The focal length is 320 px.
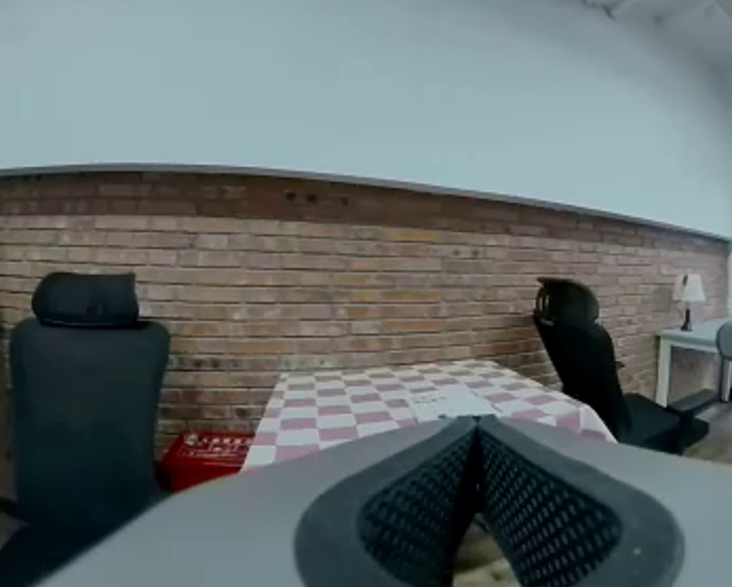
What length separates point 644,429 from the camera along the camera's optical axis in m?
0.927

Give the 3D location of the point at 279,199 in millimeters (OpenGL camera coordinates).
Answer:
(-320, 329, -1159)

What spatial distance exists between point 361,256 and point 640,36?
241.3 centimetres

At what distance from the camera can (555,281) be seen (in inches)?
39.58

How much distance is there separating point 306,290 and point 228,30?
986 millimetres

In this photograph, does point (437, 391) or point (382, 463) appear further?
point (437, 391)

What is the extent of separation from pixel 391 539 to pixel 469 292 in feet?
4.142

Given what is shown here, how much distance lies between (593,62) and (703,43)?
5.843 ft

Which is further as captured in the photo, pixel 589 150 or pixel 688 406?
pixel 589 150

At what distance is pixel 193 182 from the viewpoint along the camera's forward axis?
1.117 m

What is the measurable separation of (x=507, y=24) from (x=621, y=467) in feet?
5.775

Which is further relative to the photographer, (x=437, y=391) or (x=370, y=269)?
(x=370, y=269)

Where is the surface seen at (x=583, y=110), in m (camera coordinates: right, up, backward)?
(1.021, 0.918, -1.161)

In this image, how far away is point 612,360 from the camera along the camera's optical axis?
31.06 inches

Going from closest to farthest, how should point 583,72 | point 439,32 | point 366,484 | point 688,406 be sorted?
1. point 366,484
2. point 688,406
3. point 439,32
4. point 583,72

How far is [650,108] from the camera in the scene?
123.3cm

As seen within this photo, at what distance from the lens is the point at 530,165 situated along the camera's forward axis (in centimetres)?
113.4

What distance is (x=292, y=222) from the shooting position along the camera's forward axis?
1169 mm

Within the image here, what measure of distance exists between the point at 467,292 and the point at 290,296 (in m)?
0.682

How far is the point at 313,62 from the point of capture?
1009 mm

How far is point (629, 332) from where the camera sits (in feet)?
4.583

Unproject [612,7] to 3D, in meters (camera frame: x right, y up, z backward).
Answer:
(1.405, 1.841, -1.120)

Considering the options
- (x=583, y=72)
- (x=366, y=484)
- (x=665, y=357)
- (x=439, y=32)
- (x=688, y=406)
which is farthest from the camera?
(x=665, y=357)
